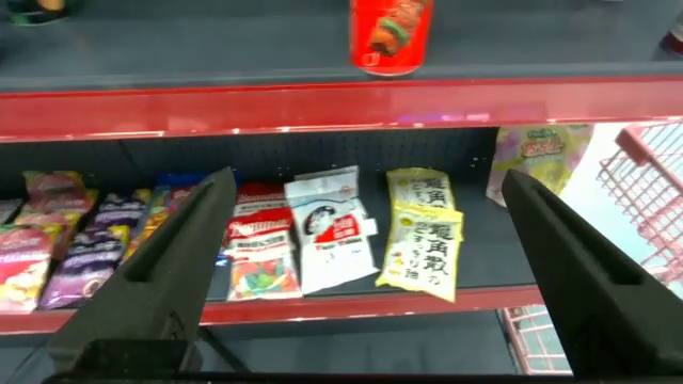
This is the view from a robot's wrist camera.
The straight-line distance between the surface at (384, 49) and the red tube @ (390, 38) is 1.0 centimeters.
The distance between the camera and the red tube @ (390, 38) comes out to 27.4 centimeters.
Seen from the camera, the surface at (133, 169) lies at a depth of 75.1 centimeters.
In camera coordinates, the surface at (384, 49) has a depth of 28.2 centimeters.
The range from the camera to the surface at (95, 128) is 30.0 centimeters.
From where the picture was taken, the surface at (316, 194) is about 69.2 centimeters away.
The distance between the lens and the surface at (158, 173) is 76.0 centimeters.
